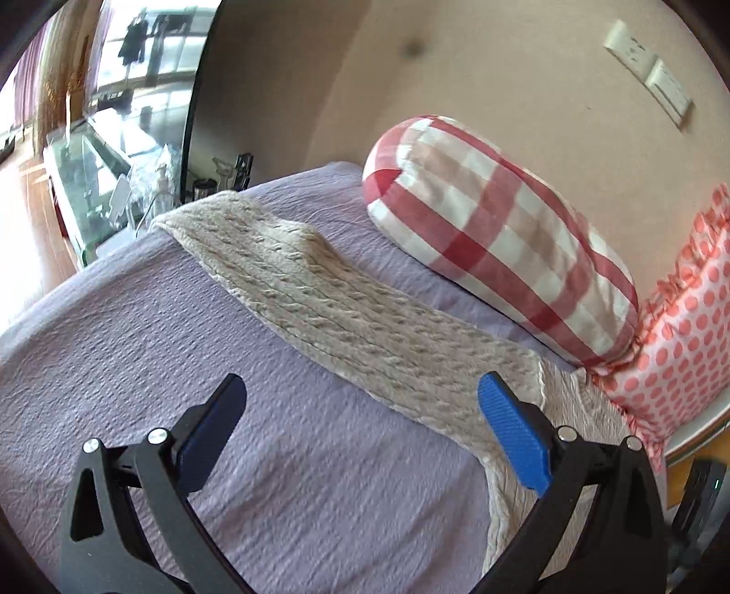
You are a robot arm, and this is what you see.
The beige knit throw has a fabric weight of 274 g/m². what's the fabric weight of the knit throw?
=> The knit throw's fabric weight is 274 g/m².
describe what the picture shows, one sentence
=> A gripper is held over a bed with a purple cover, a rumpled beige knit throw and two red-and-white pillows against the wall, with a glass-topped table off to the left.
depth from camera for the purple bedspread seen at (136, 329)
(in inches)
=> 5.5in
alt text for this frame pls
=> Wrist-camera view of black gripper fingers over a purple-covered bed with a beige knit cloth and two patterned pillows.
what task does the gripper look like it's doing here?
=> It looks like it's arranging or picking up the beige knit throw on the bed, though the frame alone doesn't confirm it.
